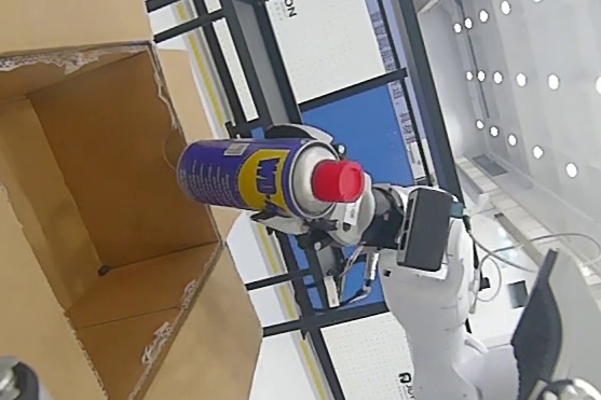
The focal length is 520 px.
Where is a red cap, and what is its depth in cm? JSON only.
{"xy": [332, 179], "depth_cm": 39.5}
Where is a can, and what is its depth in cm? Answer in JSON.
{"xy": [285, 176], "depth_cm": 40.4}
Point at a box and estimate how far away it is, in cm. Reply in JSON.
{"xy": [21, 164], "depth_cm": 51.7}
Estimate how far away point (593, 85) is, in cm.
521.9
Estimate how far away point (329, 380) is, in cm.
357.0
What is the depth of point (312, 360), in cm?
358.8
